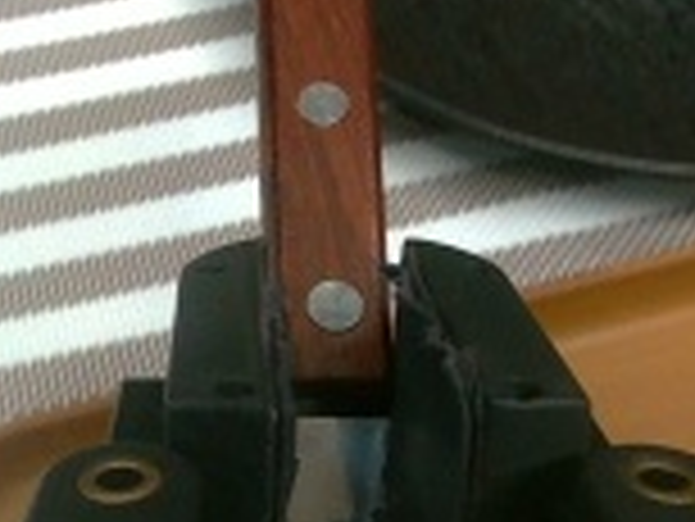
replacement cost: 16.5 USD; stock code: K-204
(1) How far does the camera sit from the spot at <315, 24>? Use inches.
Solution: about 4.3 in
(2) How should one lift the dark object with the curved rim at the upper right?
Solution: It should be gripped firmly and kept level while it is lifted slowly.
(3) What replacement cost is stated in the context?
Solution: The stated replacement cost is 16.5 USD.
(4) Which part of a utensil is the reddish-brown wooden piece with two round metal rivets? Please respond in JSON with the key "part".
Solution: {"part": "handle"}
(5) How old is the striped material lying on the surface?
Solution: The photo cannot show its age.
